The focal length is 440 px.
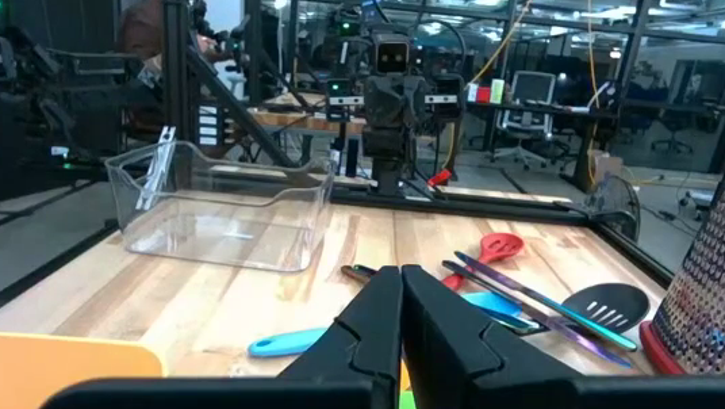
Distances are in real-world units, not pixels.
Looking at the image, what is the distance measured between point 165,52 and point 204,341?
51.0 cm

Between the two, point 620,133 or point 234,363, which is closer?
point 234,363

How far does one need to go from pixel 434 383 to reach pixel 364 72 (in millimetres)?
562

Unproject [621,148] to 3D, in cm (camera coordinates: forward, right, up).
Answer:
(442.8, 263.3, 56.9)

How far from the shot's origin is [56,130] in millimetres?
748

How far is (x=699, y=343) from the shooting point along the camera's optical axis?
356 mm

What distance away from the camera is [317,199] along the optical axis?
51.3 cm

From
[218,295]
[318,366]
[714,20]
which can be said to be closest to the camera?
[318,366]

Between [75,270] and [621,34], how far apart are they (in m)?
4.974

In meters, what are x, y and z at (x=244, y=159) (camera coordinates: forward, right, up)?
(0.820, -0.218, 0.083)

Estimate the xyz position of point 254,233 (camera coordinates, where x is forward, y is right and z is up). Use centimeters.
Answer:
(51.4, -12.5, -3.4)

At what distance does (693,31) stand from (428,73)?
16.079 ft

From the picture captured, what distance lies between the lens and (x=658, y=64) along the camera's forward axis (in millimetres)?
4185

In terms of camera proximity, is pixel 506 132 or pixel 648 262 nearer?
pixel 648 262

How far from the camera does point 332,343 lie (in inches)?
2.65

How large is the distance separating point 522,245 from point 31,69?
80.5 centimetres

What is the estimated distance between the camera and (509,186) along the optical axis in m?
3.673

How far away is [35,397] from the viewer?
0.845ft

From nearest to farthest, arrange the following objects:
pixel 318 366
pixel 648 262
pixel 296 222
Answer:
pixel 318 366 < pixel 296 222 < pixel 648 262

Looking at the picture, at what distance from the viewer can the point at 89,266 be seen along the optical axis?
19.18 inches

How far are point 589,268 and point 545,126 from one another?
3.977 m

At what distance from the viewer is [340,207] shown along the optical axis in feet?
2.458
